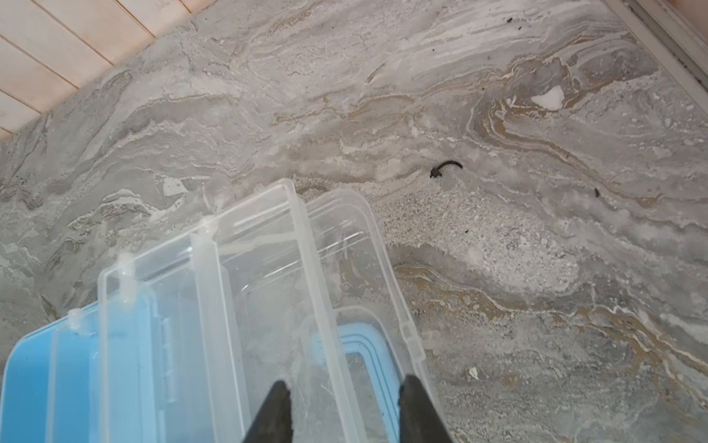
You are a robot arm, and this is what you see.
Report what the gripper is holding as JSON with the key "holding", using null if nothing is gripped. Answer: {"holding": null}
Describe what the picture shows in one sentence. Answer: A clear plastic container with light-blue parts sits on a grey and brown marbled surface, with a few small dark bits nearby and two dark gripper fingertips at the bottom edge.
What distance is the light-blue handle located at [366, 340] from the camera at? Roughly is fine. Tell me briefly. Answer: Close to 28 centimetres.
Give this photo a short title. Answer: Clear plastic box on marbled surface
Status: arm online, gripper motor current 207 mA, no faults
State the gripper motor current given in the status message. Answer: 207 mA
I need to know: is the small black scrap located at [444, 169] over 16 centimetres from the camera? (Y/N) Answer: Y
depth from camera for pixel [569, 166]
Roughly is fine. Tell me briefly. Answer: Somewhere near 27 centimetres.
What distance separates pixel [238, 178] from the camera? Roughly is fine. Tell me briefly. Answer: Looks like 36 centimetres.
